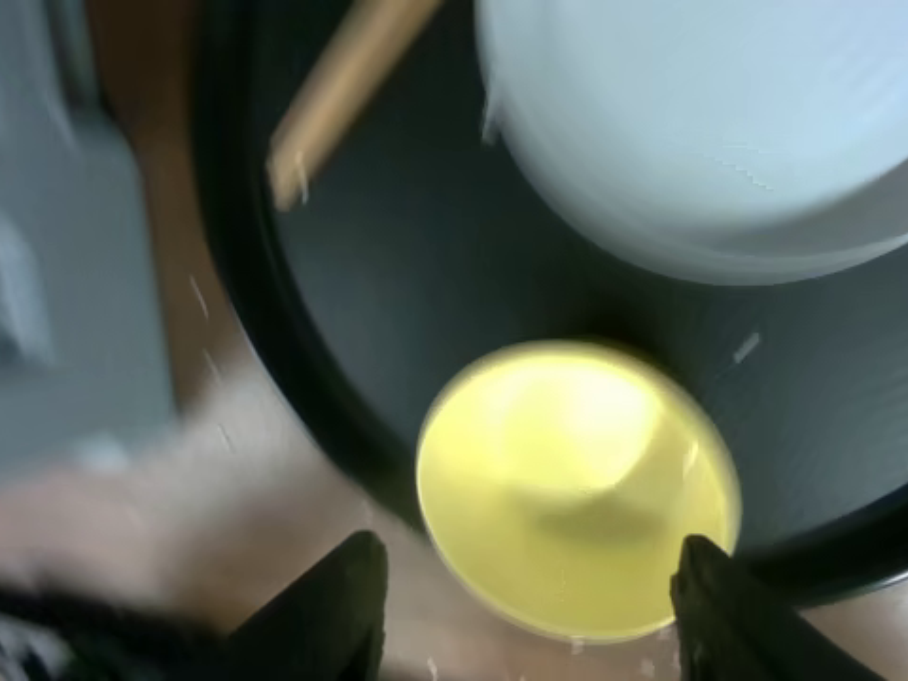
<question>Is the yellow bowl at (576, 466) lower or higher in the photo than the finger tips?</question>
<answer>In the photo, the yellow bowl at (576, 466) appears higher than the finger tips.</answer>
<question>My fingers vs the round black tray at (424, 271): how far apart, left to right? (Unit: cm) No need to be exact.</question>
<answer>Maybe 5 cm left.</answer>
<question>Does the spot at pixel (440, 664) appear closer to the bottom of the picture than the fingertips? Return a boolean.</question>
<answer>True.</answer>
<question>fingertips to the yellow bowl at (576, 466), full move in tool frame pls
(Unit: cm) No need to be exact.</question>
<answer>Move 2 cm right, 9 cm down and 15 cm forward.</answer>
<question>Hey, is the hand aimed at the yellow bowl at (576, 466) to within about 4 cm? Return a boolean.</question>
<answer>False</answer>
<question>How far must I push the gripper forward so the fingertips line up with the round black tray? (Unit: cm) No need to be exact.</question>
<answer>19 cm from the fingertips.</answer>
